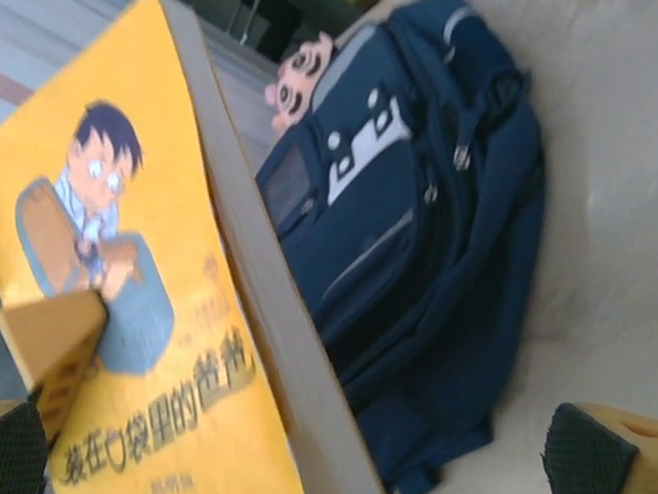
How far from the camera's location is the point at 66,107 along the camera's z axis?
0.193 m

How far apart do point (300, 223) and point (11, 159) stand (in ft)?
1.103

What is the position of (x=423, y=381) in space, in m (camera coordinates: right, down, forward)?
(0.058, 0.083, 0.325)

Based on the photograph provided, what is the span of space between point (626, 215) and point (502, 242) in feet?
0.225

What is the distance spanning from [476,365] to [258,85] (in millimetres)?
783

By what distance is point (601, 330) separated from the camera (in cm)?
28.7

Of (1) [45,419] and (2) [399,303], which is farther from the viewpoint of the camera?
(2) [399,303]

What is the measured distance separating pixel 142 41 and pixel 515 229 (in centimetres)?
25.1

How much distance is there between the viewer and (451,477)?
0.329 m

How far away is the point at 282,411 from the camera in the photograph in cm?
14.8

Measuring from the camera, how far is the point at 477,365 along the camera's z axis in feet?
1.036

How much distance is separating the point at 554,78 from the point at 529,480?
278 mm

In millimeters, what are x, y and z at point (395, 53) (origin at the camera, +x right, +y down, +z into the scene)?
(59, -172, 460)

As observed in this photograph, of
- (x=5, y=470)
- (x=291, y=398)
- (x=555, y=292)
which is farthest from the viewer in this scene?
(x=555, y=292)

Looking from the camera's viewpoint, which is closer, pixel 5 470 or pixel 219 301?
pixel 5 470

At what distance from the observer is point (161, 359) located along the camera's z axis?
0.558 ft

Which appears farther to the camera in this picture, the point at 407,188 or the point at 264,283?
the point at 407,188

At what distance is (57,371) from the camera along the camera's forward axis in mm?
176

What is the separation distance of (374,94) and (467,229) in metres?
0.195

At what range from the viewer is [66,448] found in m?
0.197

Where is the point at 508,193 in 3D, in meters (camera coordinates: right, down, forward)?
(0.113, -0.034, 0.334)

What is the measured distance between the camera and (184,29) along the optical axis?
6.75 inches

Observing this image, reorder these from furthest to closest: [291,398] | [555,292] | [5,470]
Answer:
1. [555,292]
2. [291,398]
3. [5,470]
